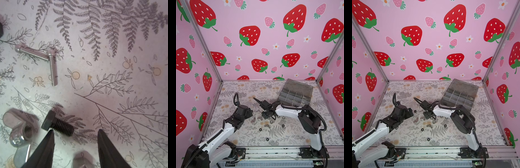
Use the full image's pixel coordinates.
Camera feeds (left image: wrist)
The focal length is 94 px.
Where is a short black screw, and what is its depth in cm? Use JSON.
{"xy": [58, 124], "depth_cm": 9.7}
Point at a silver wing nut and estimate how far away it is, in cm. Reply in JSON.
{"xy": [20, 131], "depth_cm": 9.4}
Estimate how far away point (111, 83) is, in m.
0.106
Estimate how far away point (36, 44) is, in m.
0.105
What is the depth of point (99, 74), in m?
0.106
